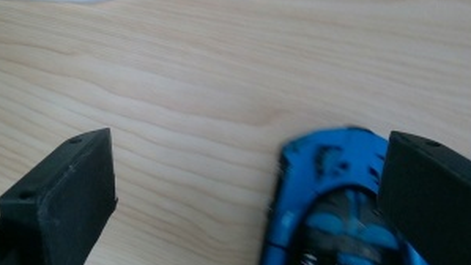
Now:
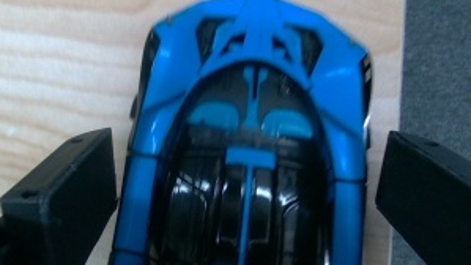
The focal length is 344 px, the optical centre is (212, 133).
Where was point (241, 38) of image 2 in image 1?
[346, 166]
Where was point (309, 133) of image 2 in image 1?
[396, 246]
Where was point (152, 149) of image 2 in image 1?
[281, 242]
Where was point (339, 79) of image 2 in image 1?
hidden
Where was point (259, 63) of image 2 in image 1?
[358, 188]
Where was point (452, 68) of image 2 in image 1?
out of view
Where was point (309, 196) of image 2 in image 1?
out of view
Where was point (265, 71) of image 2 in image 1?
[363, 195]
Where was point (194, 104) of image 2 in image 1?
[311, 212]
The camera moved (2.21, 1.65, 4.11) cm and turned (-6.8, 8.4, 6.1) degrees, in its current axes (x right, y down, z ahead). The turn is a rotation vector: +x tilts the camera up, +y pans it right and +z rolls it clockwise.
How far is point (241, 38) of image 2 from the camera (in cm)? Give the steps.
In image 1: (346, 166)
Lens distortion: small
Without the rotation = (346, 166) rotated by (6.8, -8.4, -6.1) degrees = (291, 113)
Parallax in y = 113 - 38 = 75 px
Pixels from centre = 113 - 133 = -20 px
Depth = (focal length · move down - pixels from centre · move ahead) / parallax = (344 · 1.65 - (-20) · 4.11) / 75 = (567.6 - (-82.2)) / 75 = 649.8 / 75 = 8.7 cm
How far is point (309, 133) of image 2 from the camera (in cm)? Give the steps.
In image 1: (396, 246)
Lens distortion: small
Without the rotation = (396, 246) rotated by (6.8, -8.4, -6.1) degrees = (339, 181)
Parallax in y = 181 - 133 = 48 px
Pixels from centre = 181 - 133 = 48 px
Depth = (focal length · move down - pixels from centre · move ahead) / parallax = (344 · 1.65 - 48 · 4.11) / 48 = (567.6 - 197.28) / 48 = 370.32 / 48 = 7.7 cm
